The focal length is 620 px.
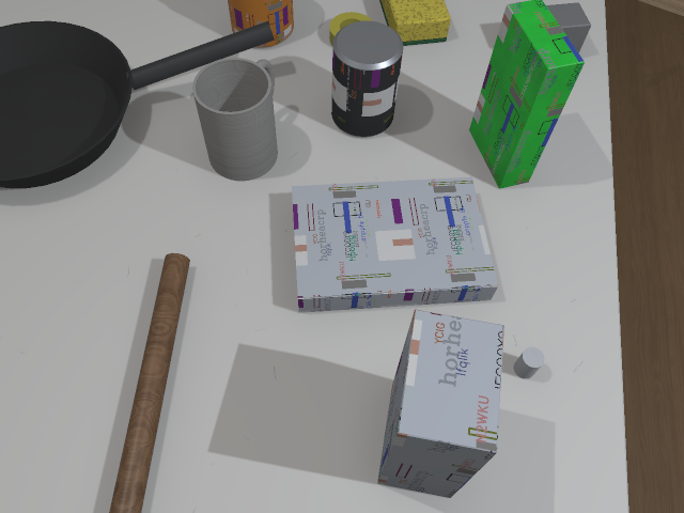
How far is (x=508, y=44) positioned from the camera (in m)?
0.603

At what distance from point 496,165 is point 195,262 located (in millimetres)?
342

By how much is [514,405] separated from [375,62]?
36.2 centimetres

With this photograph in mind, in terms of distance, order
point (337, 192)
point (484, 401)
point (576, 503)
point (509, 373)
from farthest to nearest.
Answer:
point (337, 192)
point (509, 373)
point (576, 503)
point (484, 401)

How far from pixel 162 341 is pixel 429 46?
50.8 cm

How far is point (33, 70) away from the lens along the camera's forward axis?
764mm

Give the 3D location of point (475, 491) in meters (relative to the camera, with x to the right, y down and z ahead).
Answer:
(0.114, 0.200, 0.533)

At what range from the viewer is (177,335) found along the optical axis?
0.598 m

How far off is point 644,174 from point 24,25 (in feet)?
4.758

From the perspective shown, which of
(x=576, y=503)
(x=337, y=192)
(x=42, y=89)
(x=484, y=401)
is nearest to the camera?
(x=484, y=401)

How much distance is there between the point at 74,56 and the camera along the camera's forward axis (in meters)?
0.764

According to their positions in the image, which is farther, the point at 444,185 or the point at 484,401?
the point at 444,185

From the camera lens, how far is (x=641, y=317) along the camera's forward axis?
4.604ft

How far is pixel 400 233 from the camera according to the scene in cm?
62.7

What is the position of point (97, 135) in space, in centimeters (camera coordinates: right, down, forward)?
(-27.9, -13.9, 71.5)

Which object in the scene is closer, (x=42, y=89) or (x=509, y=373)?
(x=509, y=373)

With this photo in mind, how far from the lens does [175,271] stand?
604 mm

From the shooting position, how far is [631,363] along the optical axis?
1347mm

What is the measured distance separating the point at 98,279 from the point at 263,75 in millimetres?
265

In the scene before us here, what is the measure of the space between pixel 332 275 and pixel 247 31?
1.025 feet

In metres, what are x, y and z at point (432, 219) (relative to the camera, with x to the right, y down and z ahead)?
(0.092, -0.038, 0.637)

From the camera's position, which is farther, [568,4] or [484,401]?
[568,4]

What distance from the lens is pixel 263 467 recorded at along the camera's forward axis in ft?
1.766
